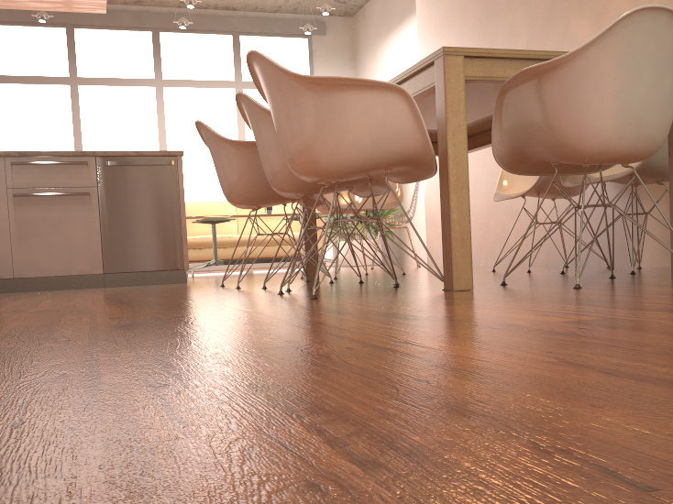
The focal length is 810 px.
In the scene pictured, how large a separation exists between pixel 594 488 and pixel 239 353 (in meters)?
0.82

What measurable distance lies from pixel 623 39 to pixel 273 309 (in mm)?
1376

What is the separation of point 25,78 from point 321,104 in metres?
8.46

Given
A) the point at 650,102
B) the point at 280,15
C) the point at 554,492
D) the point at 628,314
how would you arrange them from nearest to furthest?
the point at 554,492, the point at 628,314, the point at 650,102, the point at 280,15

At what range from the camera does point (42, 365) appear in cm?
119

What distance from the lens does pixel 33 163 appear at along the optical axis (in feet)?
17.3

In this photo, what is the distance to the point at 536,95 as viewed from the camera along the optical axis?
2.69 metres

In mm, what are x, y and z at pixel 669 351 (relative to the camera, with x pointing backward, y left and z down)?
(-986, -416, 124)

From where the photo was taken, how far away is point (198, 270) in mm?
10683

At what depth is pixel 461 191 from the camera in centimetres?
272

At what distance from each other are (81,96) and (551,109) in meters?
8.72

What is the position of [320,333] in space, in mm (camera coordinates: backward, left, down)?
(-1468, 29, 148)

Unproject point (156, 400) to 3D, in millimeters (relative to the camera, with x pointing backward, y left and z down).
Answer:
(-826, 184, 152)

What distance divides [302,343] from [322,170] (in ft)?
5.13

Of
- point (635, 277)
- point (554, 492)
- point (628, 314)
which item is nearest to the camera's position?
point (554, 492)

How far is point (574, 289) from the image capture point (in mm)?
2489

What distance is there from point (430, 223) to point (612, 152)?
4.60 m

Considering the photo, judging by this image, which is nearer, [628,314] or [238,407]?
[238,407]

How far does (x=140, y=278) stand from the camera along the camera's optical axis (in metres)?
5.51

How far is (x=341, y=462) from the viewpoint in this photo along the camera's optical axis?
538 millimetres

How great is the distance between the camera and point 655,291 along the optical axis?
2158 mm

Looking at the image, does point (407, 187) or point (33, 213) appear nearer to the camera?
point (33, 213)
